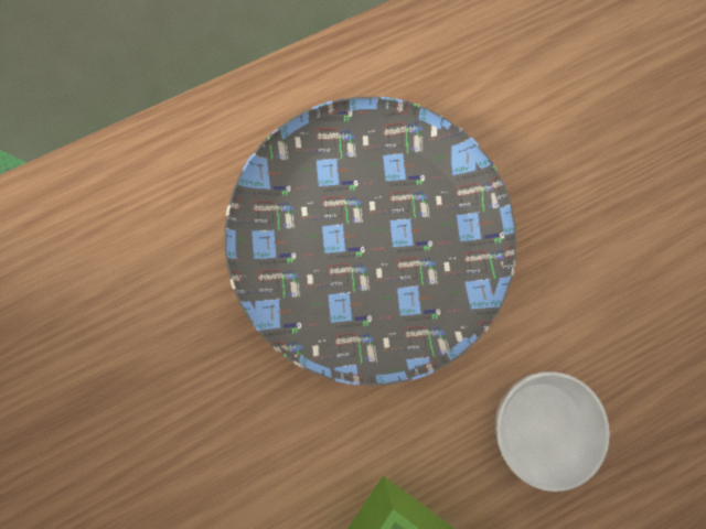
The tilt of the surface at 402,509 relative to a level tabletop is 89 degrees.
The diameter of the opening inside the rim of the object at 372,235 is 22.7cm.
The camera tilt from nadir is 7 degrees.
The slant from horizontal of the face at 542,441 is 0 degrees.
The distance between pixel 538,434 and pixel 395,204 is 22.5cm.
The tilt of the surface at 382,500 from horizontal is 90 degrees.
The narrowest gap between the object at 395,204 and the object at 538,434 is 5.0cm.
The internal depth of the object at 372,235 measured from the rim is 2.3cm.
